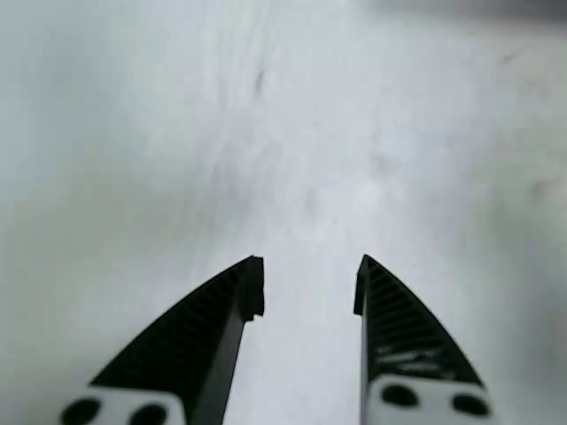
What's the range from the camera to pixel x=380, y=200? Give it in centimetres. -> 19.7 centimetres
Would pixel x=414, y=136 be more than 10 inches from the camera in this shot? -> nope
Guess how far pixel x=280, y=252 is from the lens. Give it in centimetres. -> 19.8 centimetres
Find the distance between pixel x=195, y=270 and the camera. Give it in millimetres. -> 201 millimetres
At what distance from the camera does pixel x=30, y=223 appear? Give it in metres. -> 0.211 metres
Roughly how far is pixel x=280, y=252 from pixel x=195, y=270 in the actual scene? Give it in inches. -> 1.7 inches
